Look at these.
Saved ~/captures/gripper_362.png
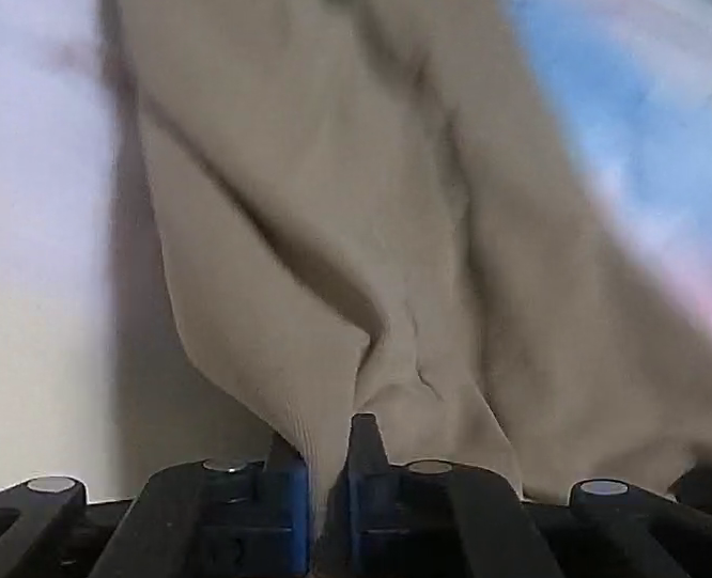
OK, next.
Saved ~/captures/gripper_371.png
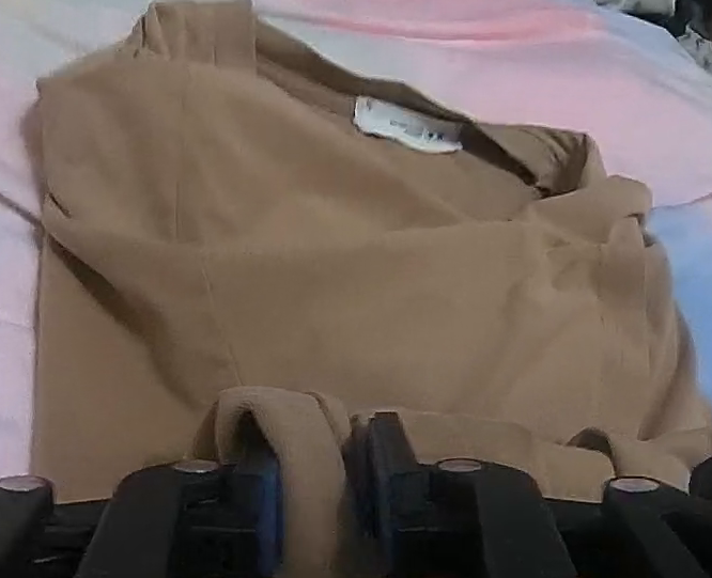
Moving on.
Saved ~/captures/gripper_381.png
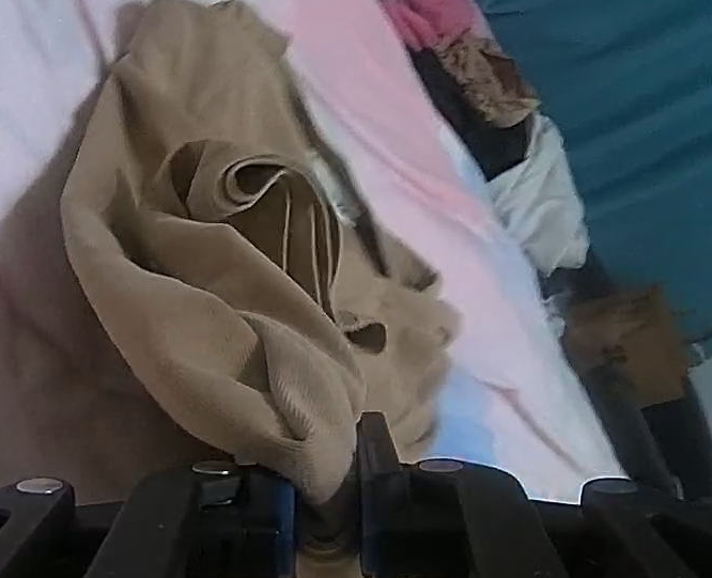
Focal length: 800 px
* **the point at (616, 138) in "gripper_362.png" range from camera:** 20 in
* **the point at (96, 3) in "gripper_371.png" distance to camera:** 17 in
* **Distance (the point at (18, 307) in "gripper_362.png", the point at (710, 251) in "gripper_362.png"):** 17 in
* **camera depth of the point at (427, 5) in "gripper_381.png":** 62 in
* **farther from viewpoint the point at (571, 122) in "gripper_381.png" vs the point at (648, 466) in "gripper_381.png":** the point at (571, 122) in "gripper_381.png"
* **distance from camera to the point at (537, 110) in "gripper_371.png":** 20 in
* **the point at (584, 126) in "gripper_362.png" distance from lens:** 20 in
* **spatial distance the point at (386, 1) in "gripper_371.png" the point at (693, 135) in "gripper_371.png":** 10 in
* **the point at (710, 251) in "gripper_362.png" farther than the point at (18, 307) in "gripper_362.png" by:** 11 in
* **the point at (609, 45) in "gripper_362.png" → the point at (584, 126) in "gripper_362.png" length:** 6 in
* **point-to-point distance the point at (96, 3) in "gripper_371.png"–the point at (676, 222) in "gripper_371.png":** 15 in
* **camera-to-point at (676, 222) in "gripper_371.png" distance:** 19 in
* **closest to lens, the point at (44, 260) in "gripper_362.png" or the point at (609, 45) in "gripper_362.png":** the point at (44, 260) in "gripper_362.png"
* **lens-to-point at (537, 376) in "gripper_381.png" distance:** 32 in
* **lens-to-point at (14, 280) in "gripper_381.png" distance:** 10 in
